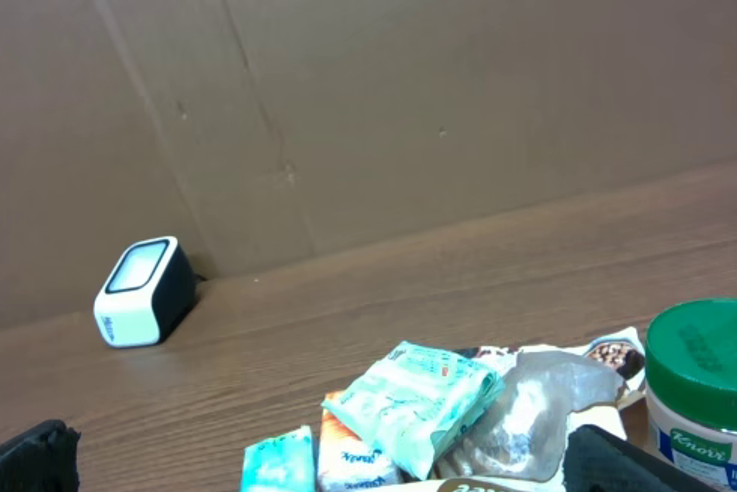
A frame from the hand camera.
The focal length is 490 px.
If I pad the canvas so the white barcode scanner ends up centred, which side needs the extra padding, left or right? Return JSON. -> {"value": "left"}
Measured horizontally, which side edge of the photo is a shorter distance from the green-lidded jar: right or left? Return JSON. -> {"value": "right"}
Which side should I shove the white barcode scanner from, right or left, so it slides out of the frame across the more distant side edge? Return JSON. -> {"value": "left"}
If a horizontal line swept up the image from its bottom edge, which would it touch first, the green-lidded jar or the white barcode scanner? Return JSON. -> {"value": "the green-lidded jar"}
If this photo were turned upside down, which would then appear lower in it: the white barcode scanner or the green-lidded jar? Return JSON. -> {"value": "the white barcode scanner"}
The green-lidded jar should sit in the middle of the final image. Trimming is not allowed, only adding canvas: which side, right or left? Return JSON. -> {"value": "right"}
